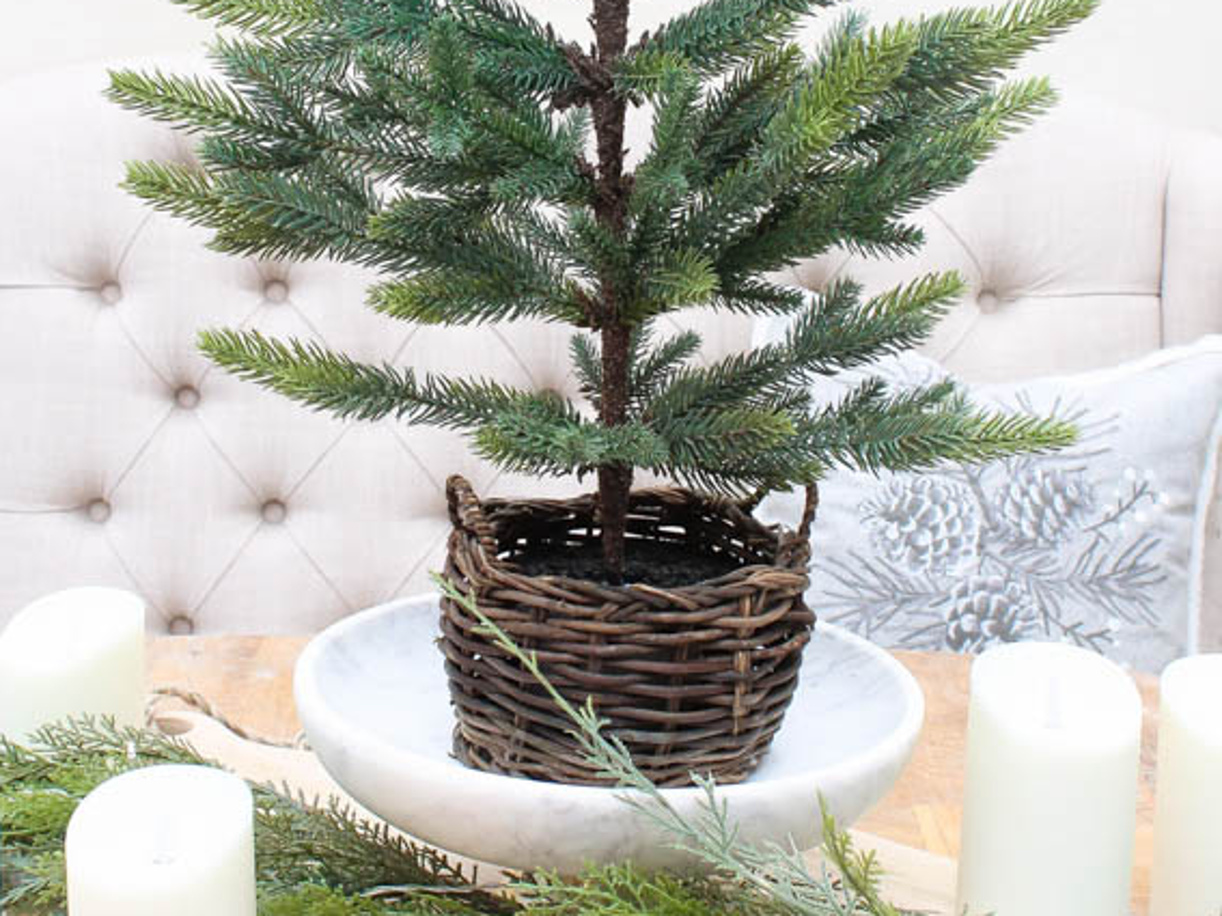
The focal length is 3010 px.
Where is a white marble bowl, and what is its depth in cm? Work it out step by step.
Position in the image: (557, 820)
Edge pixels: (304, 731), (901, 766)
Size in pixels = sqrt((901 - 304)^2 + (766 - 731)^2) = 598 px
Actual size ≈ 26.2 cm
Depth = focal length * actual size / size in pixels = 3010 * 26.2 / 598 = 131.9 cm
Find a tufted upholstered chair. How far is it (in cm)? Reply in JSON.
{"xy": [298, 494], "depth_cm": 263.9}
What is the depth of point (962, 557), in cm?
232.7
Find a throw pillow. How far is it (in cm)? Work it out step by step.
Position in the image: (1037, 516)
Edge pixels: (815, 593), (1216, 453)
Size in pixels = sqrt((1216 - 815)^2 + (593 - 453)^2) = 425 px
Actual size ≈ 33.2 cm
Depth = focal length * actual size / size in pixels = 3010 * 33.2 / 425 = 235.1 cm
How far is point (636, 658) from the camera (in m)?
1.294
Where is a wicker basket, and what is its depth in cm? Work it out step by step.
Position in the image: (626, 639)
Edge pixels: (440, 634), (809, 634)
Size in pixels = 809 - 440 = 369 px
Actual size ≈ 16.0 cm
Depth = focal length * actual size / size in pixels = 3010 * 16.0 / 369 = 130.5 cm
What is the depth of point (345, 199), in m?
1.330
